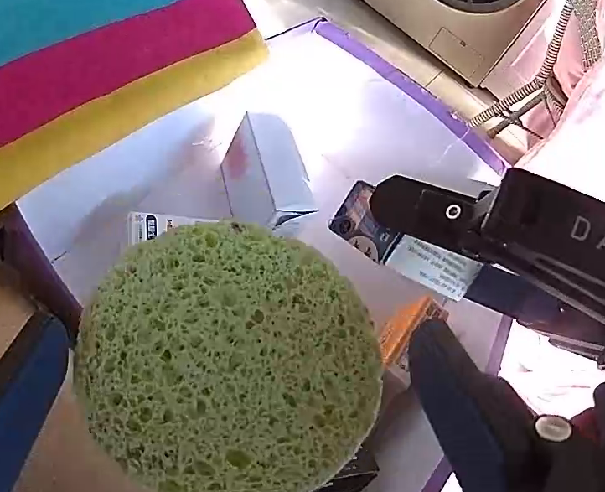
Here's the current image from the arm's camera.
### Compute the norm of the vector from the surface at 601,272 to the green sponge at 226,365. Answer in cm. A rough figure will do. Format: JSON
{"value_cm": 9}

### What's the length of the vector from the surface at 296,11 to the surface at 307,11, in cm? A rough figure will do. Format: JSON
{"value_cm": 5}

